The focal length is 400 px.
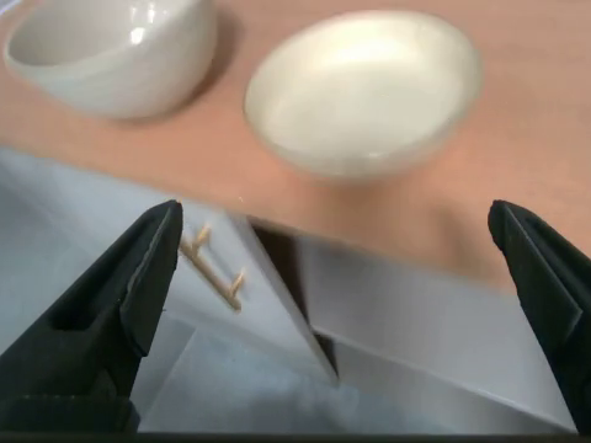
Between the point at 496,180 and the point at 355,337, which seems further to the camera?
the point at 355,337

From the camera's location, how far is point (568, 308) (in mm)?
85

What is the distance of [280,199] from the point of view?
0.22 metres

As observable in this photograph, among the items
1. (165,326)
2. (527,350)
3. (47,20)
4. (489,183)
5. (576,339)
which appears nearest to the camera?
(576,339)

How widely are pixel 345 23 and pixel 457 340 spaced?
0.37 m

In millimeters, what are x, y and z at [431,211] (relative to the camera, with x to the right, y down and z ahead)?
(67, -5, 197)

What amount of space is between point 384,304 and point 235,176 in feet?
1.10

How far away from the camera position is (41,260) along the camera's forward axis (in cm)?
66.2

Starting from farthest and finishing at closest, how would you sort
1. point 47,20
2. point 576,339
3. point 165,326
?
point 165,326 > point 47,20 > point 576,339

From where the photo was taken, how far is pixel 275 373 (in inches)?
37.36

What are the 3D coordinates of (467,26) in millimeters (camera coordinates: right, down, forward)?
(123, -141, 286)

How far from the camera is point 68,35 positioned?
0.31m

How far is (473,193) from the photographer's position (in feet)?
0.65

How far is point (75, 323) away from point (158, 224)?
3.5cm

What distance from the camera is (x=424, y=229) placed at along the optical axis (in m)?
0.19

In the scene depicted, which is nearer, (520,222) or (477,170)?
(520,222)

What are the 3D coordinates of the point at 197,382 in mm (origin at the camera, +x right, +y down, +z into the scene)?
(-238, 391, 989)

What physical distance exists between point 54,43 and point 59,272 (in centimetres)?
49.7

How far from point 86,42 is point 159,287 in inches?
11.59

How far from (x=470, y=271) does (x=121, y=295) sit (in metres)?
0.14

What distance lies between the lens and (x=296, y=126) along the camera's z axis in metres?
0.25

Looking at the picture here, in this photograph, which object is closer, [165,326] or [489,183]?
[489,183]

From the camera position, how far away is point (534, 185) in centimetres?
19.4
